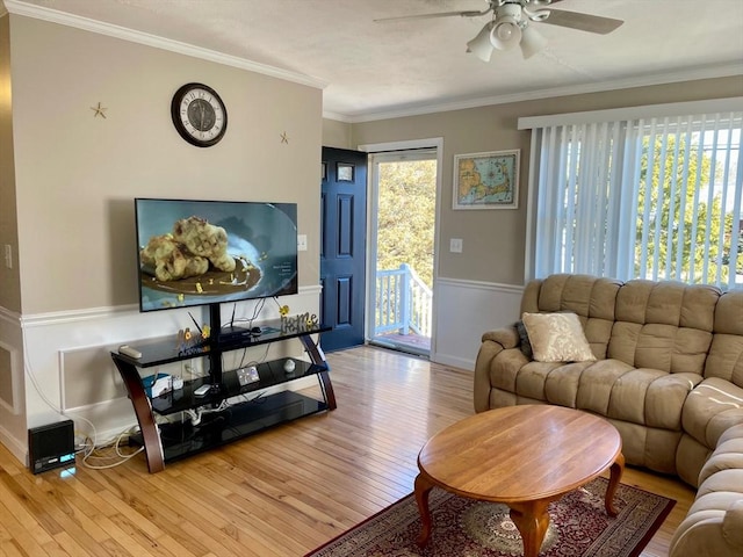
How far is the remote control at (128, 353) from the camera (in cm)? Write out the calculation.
Edge pixels: (118, 347), (141, 356)
Actual size parallel to the image plane ≈ 13.7 cm
Apparent size = √((141 − 118)² + (356 − 347)²) = 25 px
Focal length ≈ 540 px
Distance = focal length × actual size ÷ apparent size = 540 × 13.7 ÷ 25 = 295.9 cm
